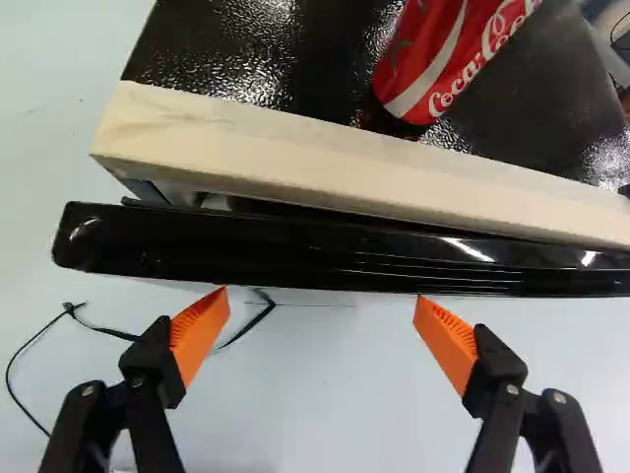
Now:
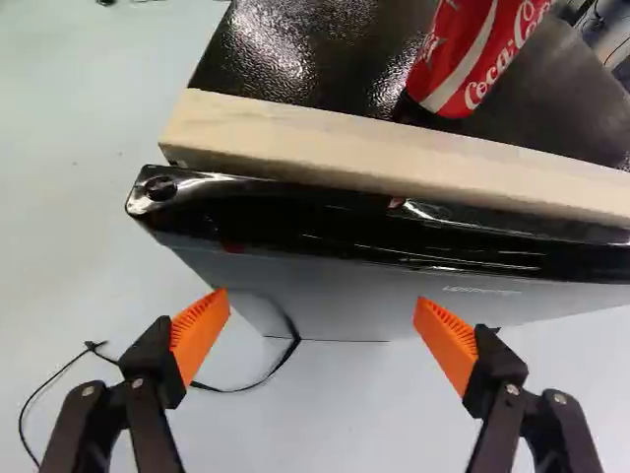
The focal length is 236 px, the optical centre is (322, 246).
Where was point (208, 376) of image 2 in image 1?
hidden
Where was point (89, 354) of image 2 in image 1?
[67, 316]
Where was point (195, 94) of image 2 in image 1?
[130, 88]
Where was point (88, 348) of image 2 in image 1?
[66, 310]
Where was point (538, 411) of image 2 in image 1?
on the gripper
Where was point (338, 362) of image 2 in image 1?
[313, 321]
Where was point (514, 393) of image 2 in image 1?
on the gripper
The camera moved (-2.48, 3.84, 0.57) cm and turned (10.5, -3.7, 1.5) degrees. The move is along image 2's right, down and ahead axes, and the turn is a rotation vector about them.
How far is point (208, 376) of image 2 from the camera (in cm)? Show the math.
In image 1: hidden, so can't triangulate
Depth by eye ≈ 71.6 cm
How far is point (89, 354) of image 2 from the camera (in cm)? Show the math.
In image 1: (67, 316)
Lens distortion: small
Without the rotation = (67, 316) rotated by (-10.5, 3.7, -1.5) degrees = (83, 366)
Shift in y = 366 - 354 = 12 px
Pixels from centre = 366 - 246 = 120 px
Depth = (focal length * move down - pixels from centre * move ahead) / shift = (236 * 3.84 - 120 * 0.57) / 12 = (906.24 - 68.4) / 12 = 837.84 / 12 = 69.8 cm
